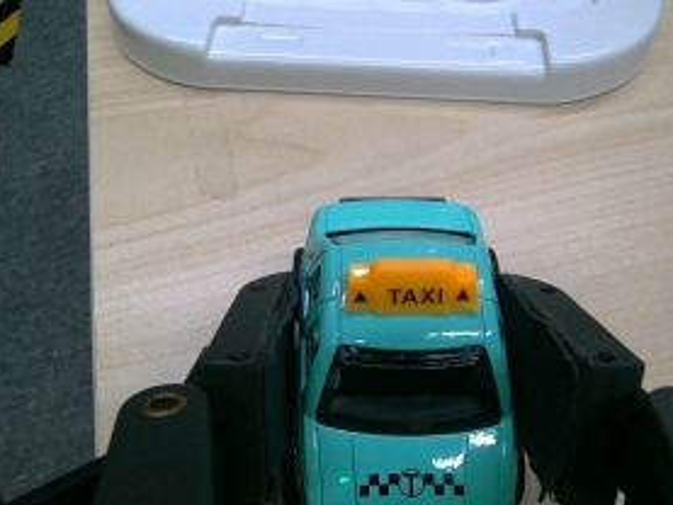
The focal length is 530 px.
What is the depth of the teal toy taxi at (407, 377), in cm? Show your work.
Actual span ≈ 3.1 cm
Edge pixels: (300, 377), (506, 377)
Apparent span = 506 − 300 = 206 px
Depth = focal length × actual span ÷ apparent span = 530 × 3.1 ÷ 206 = 8.0 cm
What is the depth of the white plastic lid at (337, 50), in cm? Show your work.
Actual span ≈ 15.2 cm
Edge pixels: (122, 50), (647, 50)
Apparent span = 647 − 122 = 525 px
Depth = focal length × actual span ÷ apparent span = 530 × 15.2 ÷ 525 = 15.3 cm
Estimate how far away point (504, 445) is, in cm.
7.5
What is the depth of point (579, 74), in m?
0.14
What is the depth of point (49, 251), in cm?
85.2
